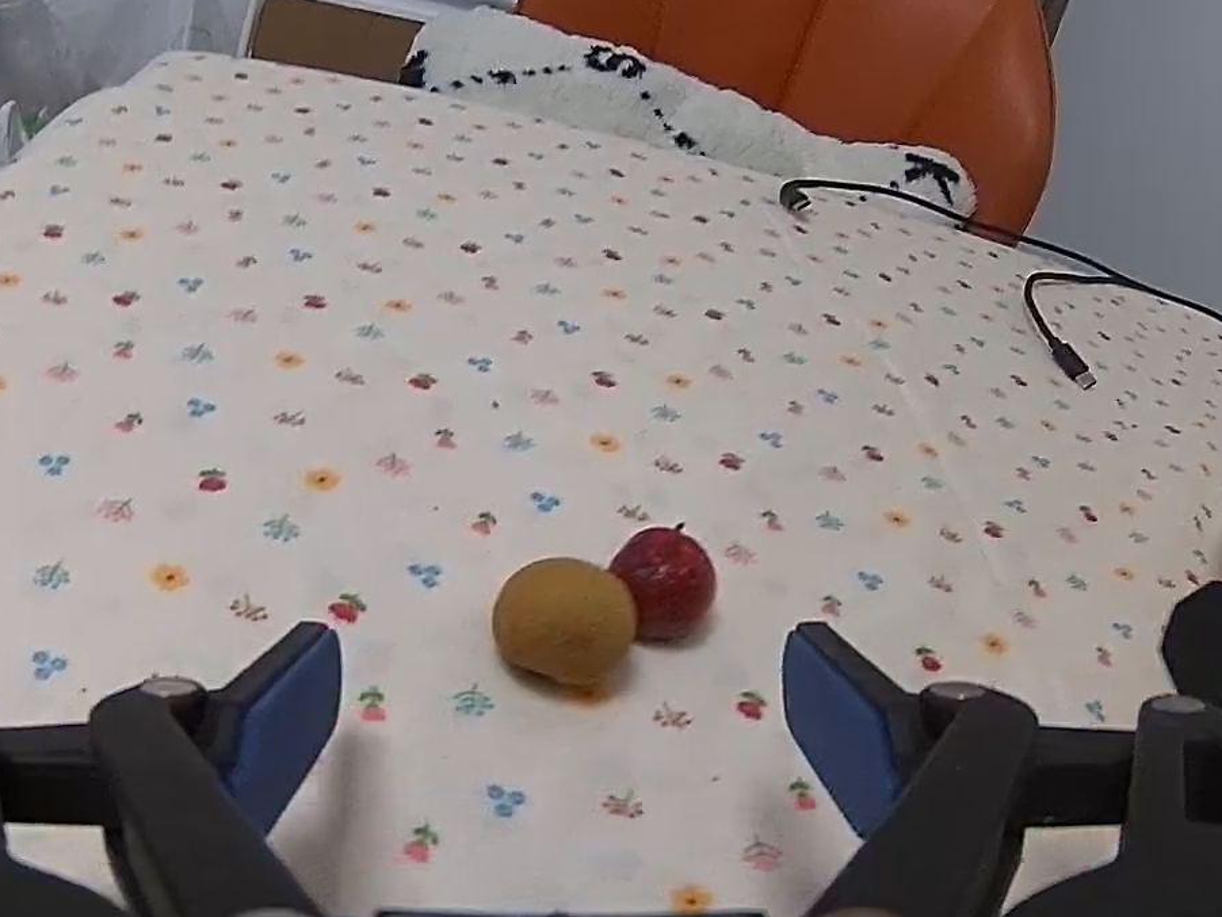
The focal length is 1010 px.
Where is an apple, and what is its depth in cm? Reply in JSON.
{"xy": [667, 583], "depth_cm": 21.1}
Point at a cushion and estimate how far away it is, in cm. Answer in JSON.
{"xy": [714, 122], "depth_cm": 77.4}
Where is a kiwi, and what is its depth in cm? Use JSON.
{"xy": [561, 619], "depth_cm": 19.0}
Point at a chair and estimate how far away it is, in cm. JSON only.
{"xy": [795, 41], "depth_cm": 85.3}
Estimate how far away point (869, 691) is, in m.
0.119
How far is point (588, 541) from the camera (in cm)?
23.8
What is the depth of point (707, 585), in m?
0.216
